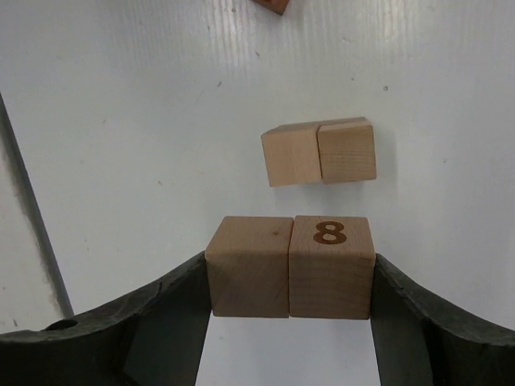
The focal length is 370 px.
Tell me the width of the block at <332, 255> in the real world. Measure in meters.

0.029 meters

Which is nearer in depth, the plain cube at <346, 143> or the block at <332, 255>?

The block

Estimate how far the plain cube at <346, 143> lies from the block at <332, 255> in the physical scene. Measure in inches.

3.5 inches

